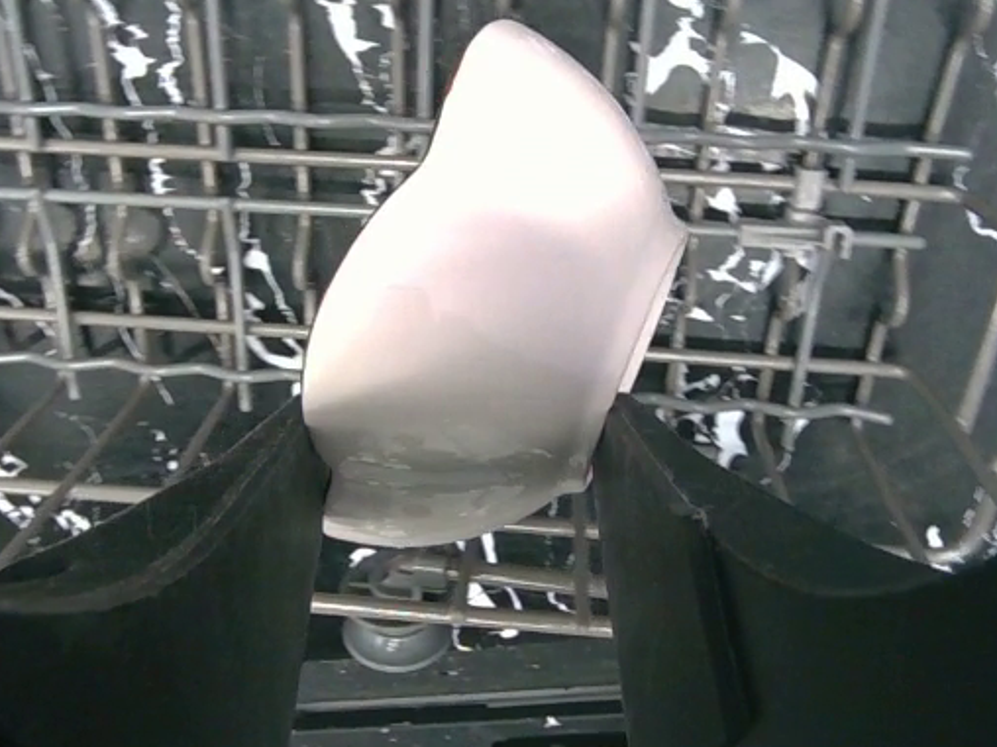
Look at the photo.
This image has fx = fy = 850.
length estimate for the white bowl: 8 cm.
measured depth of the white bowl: 12 cm.
